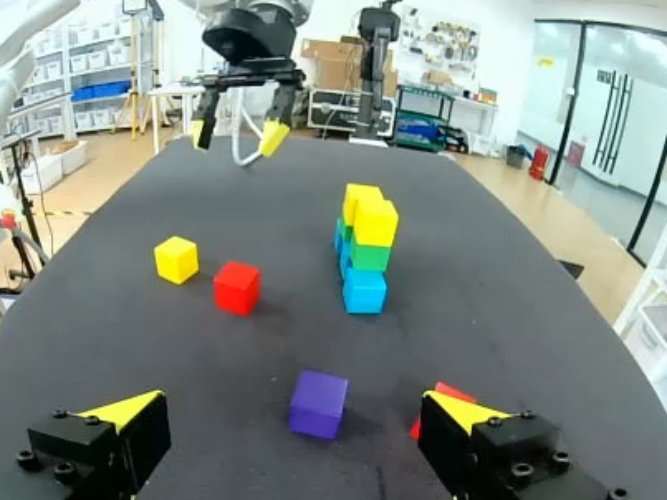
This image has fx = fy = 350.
1. Need to know the nearer one: the purple cube at (316, 409) or the bright yellow cube at (356, 191).
A: the bright yellow cube B: the purple cube
B
2. How wide is the purple cube at (316, 409), so I know how far to open the claw?
A: 0.029 m B: 0.017 m
A
